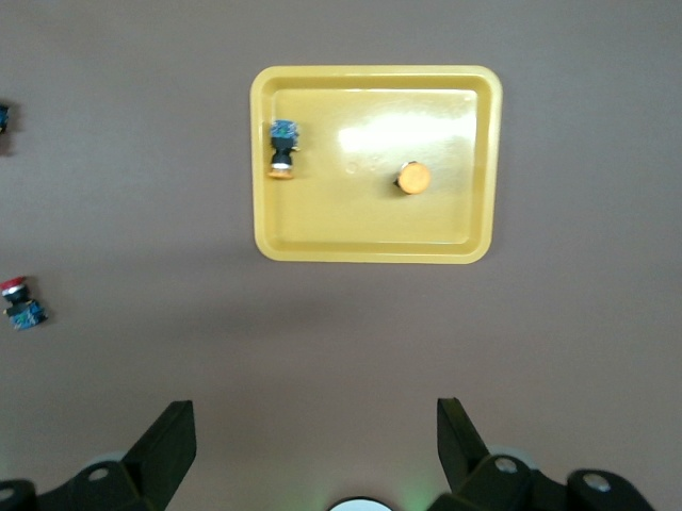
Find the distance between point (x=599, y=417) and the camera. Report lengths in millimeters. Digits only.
643
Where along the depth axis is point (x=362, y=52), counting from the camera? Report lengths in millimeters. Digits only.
560
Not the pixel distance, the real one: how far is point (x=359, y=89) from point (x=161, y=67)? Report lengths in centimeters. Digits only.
28.3
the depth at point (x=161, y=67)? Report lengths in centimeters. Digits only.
57.9
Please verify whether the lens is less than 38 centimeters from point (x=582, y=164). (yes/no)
no
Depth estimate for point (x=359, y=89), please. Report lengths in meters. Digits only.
0.571
